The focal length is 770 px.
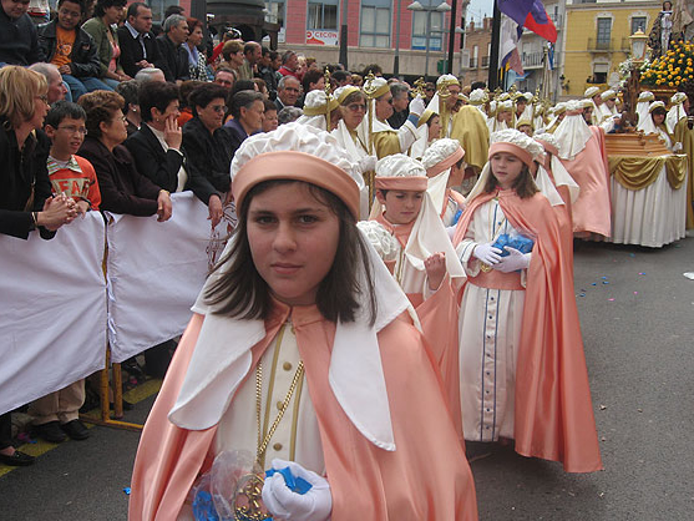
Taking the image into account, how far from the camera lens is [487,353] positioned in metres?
4.92

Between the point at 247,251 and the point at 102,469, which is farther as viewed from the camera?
the point at 102,469

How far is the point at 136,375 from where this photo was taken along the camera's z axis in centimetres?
598

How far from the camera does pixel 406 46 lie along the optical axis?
50073 mm

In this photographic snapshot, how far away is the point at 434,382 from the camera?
2116 mm

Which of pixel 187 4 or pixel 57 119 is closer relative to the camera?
pixel 57 119

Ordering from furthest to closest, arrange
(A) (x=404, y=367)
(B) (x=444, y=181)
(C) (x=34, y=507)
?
(B) (x=444, y=181)
(C) (x=34, y=507)
(A) (x=404, y=367)

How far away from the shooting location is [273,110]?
744 cm

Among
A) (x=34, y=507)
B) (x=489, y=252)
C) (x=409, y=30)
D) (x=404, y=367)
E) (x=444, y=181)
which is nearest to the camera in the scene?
(x=404, y=367)

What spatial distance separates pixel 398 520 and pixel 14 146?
3292 millimetres

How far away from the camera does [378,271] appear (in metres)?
2.14

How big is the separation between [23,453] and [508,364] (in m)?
2.98

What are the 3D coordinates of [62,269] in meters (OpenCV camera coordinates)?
(-1.68, 0.06, 4.58)

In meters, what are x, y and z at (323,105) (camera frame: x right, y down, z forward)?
(-0.23, -1.51, 7.52)

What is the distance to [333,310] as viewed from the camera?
2055 mm

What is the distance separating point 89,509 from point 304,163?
2.85 m

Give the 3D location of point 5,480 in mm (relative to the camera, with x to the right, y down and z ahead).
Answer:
(-1867, 1203, 4244)

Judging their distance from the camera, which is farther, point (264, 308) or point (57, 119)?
point (57, 119)

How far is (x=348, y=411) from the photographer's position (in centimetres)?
192

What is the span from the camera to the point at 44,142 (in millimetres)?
4468

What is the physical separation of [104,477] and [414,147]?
718 centimetres

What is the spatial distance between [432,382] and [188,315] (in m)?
4.02

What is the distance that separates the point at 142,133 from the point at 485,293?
9.07 ft
